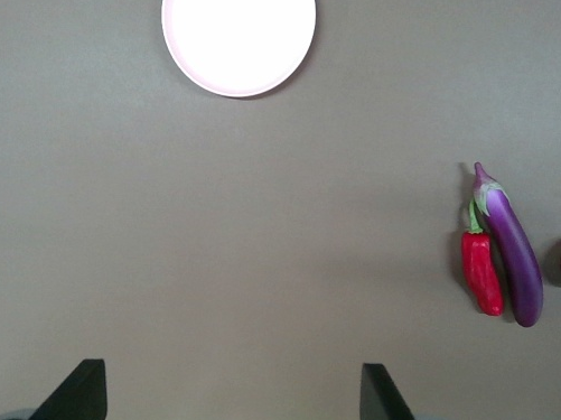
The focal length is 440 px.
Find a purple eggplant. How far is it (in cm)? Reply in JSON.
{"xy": [524, 280], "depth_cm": 59.1}
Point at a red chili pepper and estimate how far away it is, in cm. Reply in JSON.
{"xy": [477, 264], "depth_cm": 58.9}
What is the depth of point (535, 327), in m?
0.643
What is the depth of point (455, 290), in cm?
63.8
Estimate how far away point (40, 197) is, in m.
0.646
